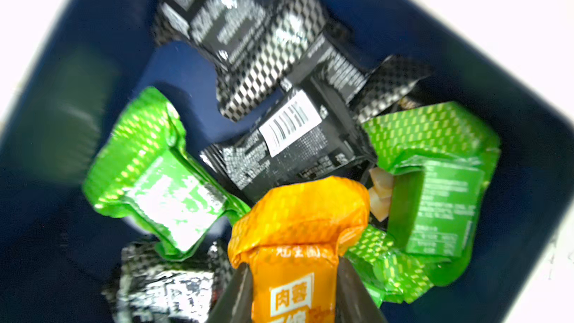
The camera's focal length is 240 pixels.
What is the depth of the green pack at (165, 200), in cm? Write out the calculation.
Actual size ≈ 7.1 cm
Opposite edges: (112, 130), (198, 243)
Apparent size = √((198 − 112)² + (243 − 130)²) = 142 px
Distance from the camera = focal length × actual size ÷ apparent size = 240 × 7.1 ÷ 142 = 12.0 cm
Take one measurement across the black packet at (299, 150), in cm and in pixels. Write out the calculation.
Actual size ≈ 6.8 cm
Opposite edges: (238, 195), (350, 114)
Apparent size = √((350 − 238)² + (195 − 114)²) = 138 px
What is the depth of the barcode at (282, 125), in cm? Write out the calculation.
Actual size ≈ 2.6 cm
Opposite edges: (264, 139), (313, 104)
Apparent size = √((313 − 264)² + (139 − 104)²) = 60 px
Distance from the camera = focal length × actual size ÷ apparent size = 240 × 2.6 ÷ 60 = 10.4 cm
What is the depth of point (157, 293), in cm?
11.8
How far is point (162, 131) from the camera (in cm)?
12.2
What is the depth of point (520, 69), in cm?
14.5
